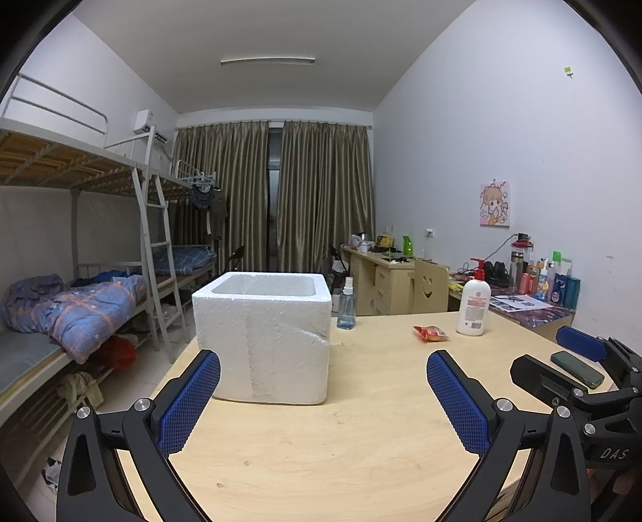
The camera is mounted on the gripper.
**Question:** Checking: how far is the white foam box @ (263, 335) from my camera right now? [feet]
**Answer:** 1.0 ft.

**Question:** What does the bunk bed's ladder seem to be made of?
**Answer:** The ladder seems to be made of painted metal.

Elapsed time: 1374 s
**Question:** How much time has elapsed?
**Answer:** The elapsed time is 1374 s.

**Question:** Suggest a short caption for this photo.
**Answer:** A dorm room with bunk beds and desks

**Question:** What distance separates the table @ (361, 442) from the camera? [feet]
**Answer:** Somewhere near 0.8 ft.

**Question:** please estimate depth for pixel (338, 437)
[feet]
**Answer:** 0.9 ft from the camera.

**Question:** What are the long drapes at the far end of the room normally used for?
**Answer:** Covering a window or door

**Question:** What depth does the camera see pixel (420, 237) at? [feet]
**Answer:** The depth is 7.9 ft.

